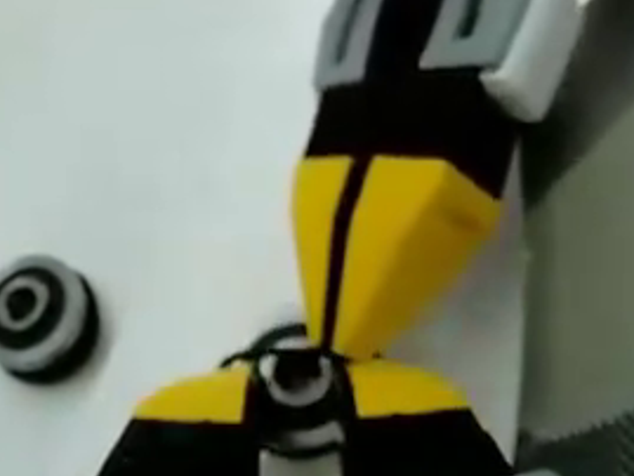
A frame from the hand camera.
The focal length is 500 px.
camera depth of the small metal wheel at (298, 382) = 0.136 m
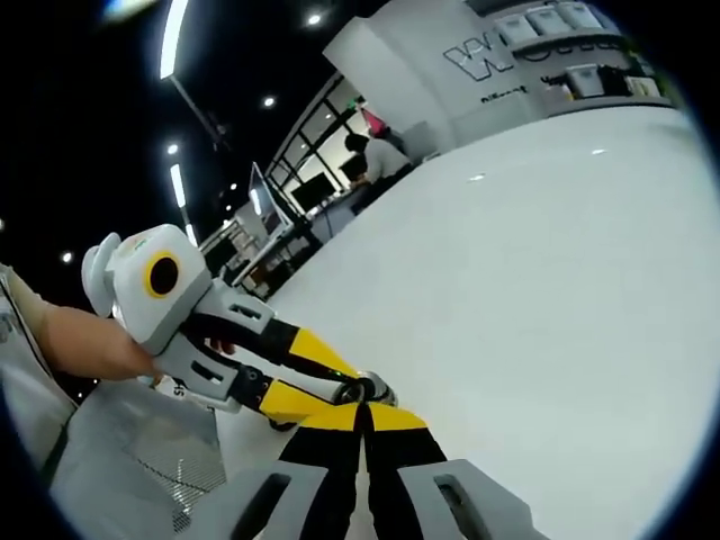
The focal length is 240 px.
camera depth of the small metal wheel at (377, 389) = 0.133 m
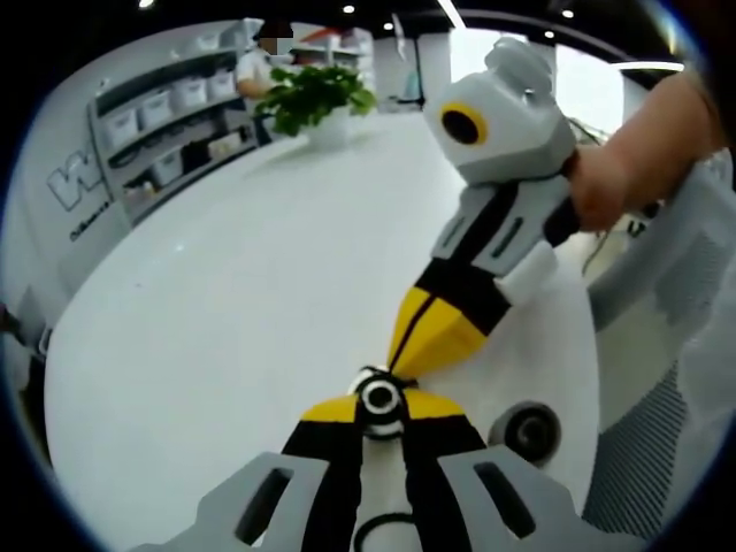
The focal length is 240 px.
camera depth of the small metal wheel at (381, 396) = 0.125 m
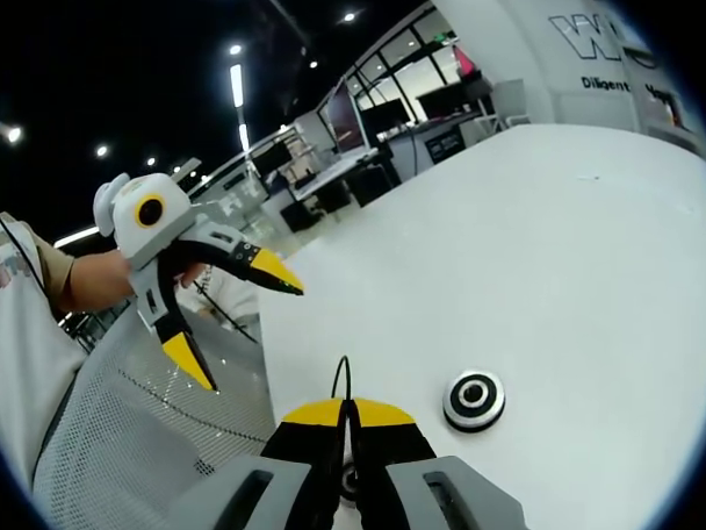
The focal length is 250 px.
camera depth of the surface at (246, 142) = 4.245 m
